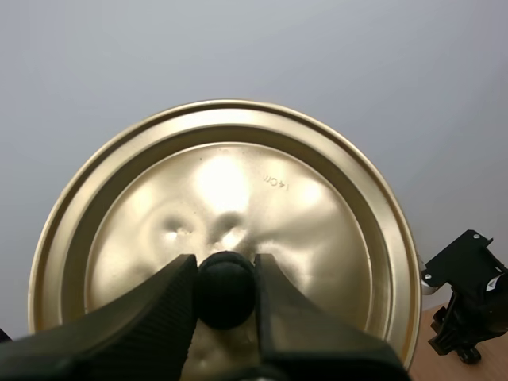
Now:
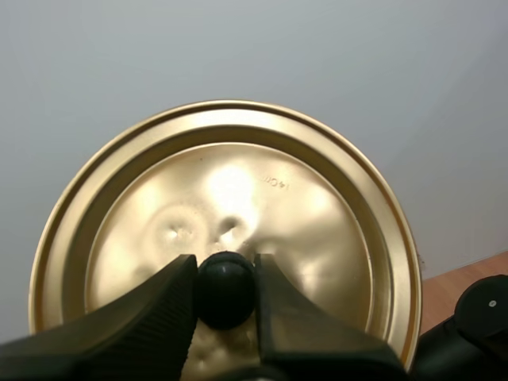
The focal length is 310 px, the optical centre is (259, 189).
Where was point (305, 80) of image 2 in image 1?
[322, 106]
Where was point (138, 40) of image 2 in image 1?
[169, 80]
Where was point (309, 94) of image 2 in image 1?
[326, 119]
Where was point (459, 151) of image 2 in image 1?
[481, 166]
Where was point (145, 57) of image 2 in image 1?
[175, 94]
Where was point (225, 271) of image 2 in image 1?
moved
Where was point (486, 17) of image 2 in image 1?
[497, 37]
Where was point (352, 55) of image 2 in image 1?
[366, 81]
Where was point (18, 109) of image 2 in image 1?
[67, 146]
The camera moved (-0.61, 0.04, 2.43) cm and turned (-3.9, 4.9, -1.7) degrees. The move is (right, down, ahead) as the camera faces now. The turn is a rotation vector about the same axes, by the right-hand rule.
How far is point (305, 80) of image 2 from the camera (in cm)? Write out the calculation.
Match in image 1: (322, 106)
Lens distortion: small
Without the rotation = (322, 106) rotated by (3.9, -4.9, 1.7) degrees = (299, 86)
Shift in x = 299 - 305 = -6 px, too small to triangulate
Depth by eye ≈ 41.6 cm
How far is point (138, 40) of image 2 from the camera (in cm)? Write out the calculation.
Match in image 1: (169, 80)
Lens distortion: small
Without the rotation = (169, 80) rotated by (3.9, -4.9, 1.7) degrees = (140, 49)
Shift in y = 49 - 40 = 9 px, too small to triangulate
Depth by eye ≈ 36.5 cm
